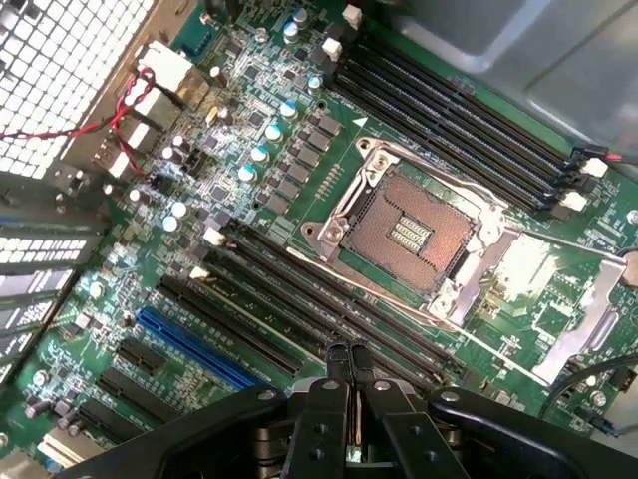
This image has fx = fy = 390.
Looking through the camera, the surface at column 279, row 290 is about 0.215 m away.
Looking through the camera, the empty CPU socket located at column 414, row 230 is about 0.214 m away.
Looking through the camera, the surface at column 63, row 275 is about 0.207 m away.
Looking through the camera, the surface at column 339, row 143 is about 0.217 m away.
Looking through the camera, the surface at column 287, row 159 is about 0.217 m away.
